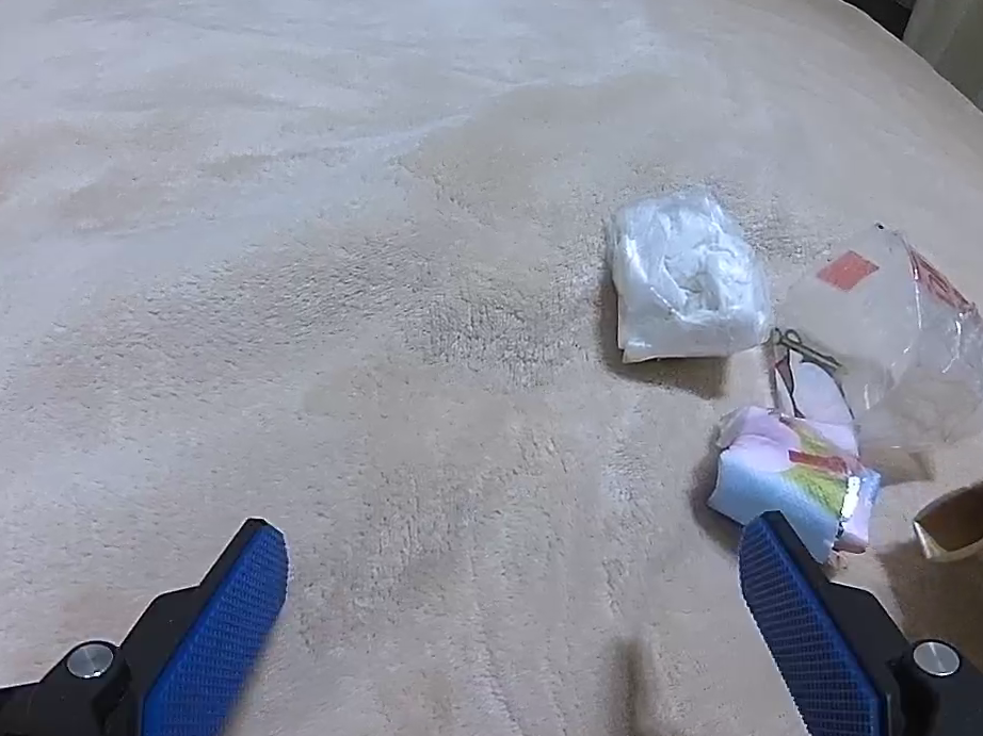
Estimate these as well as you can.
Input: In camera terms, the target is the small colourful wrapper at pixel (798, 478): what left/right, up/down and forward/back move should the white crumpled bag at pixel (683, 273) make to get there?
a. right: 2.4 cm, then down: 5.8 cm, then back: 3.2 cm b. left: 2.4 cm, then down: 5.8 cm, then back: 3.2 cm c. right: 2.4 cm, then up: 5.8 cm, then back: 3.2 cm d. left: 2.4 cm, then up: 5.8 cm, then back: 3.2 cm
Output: a. right: 2.4 cm, then down: 5.8 cm, then back: 3.2 cm
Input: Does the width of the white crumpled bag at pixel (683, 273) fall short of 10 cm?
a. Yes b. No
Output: a. Yes
